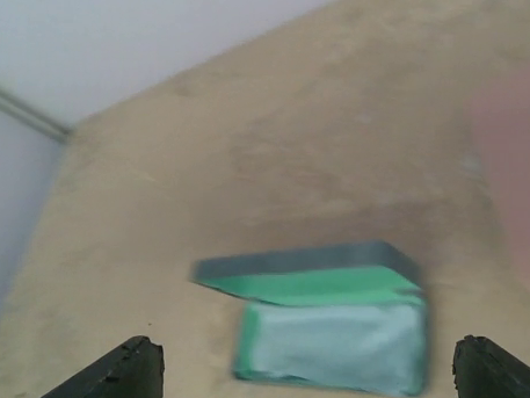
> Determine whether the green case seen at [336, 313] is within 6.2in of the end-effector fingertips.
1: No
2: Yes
1
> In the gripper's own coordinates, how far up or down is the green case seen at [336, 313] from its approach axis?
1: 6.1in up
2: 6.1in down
2
